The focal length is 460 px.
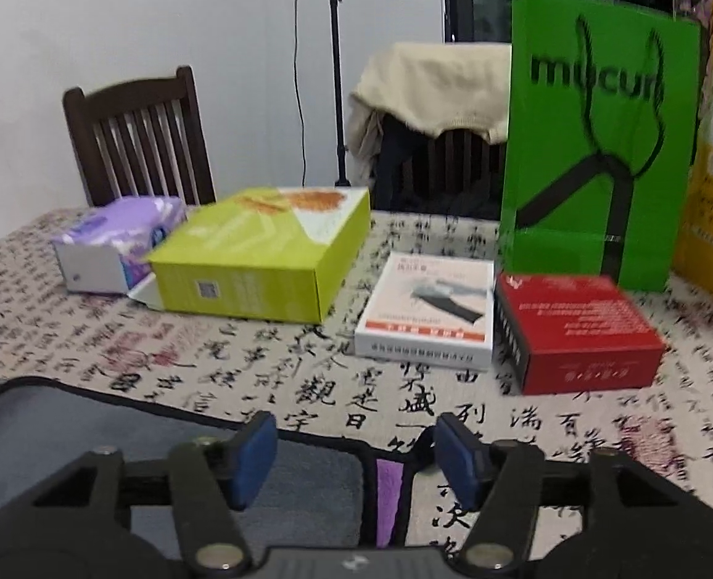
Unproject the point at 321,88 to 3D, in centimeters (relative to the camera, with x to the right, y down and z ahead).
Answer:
(-13.0, -75.4, 160.1)

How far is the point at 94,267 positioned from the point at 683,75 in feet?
1.948

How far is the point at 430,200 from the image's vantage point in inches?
51.75

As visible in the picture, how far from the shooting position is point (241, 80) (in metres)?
1.358

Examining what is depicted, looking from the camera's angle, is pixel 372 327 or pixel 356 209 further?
pixel 356 209

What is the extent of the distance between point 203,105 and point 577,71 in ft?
3.716

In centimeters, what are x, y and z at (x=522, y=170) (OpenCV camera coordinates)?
(15.0, -11.0, 39.0)

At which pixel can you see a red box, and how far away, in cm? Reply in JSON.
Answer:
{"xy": [577, 332], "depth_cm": 28.9}

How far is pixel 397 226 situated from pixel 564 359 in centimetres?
32.3

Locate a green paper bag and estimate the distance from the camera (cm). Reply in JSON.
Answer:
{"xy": [595, 140], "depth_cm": 35.0}

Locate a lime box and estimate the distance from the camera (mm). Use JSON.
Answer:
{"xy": [263, 251], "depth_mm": 375}

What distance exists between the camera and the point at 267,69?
149.0cm

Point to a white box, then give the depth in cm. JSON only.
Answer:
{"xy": [427, 310], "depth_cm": 34.3}

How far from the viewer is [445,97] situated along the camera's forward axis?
1169 millimetres

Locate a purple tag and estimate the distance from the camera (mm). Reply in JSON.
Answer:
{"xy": [390, 492], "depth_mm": 221}

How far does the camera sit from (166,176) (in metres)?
1.082

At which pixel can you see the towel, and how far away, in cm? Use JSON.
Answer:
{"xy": [66, 442], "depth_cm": 23.8}

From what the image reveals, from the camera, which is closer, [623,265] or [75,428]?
[75,428]

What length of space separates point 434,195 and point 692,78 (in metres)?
1.022

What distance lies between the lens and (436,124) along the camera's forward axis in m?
1.187

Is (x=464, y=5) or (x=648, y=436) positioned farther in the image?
(x=464, y=5)

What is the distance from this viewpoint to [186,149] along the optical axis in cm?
113.9

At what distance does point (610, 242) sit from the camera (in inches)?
15.42
